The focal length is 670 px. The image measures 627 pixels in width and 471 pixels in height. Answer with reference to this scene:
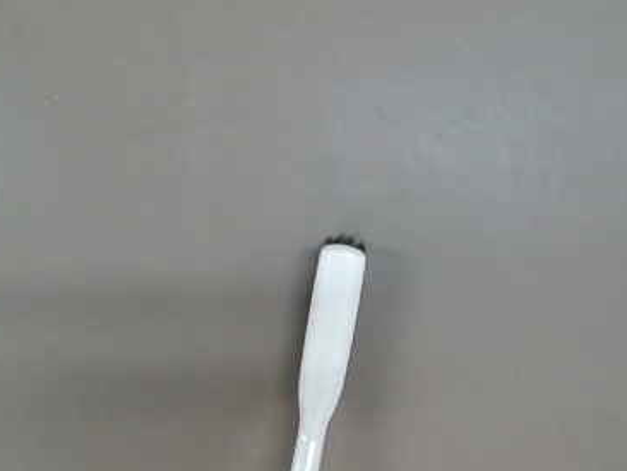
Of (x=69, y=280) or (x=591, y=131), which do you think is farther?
(x=69, y=280)

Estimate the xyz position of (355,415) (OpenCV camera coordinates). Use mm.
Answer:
(39, 165, 598)

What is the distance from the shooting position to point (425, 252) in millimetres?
584

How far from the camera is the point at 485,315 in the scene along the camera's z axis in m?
0.584

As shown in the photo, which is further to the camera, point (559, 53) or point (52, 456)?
point (52, 456)

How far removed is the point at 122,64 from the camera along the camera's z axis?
0.591 metres

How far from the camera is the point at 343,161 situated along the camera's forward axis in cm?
58.4

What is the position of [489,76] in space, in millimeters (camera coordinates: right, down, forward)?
(151, -136, 571)

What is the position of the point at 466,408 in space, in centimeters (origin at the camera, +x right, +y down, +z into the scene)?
(14.0, 15.8, 59.0)

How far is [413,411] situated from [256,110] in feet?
0.997

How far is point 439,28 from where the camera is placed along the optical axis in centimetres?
57.2

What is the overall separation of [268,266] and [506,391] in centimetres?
24.3

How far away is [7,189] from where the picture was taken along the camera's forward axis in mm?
605

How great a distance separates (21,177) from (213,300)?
0.668 ft

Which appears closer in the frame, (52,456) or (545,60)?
(545,60)

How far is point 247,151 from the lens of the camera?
1.931 feet

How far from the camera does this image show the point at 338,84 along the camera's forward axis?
0.580 m

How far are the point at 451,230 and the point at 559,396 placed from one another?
0.593ft

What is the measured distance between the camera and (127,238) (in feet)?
1.971

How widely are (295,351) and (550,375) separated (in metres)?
0.231
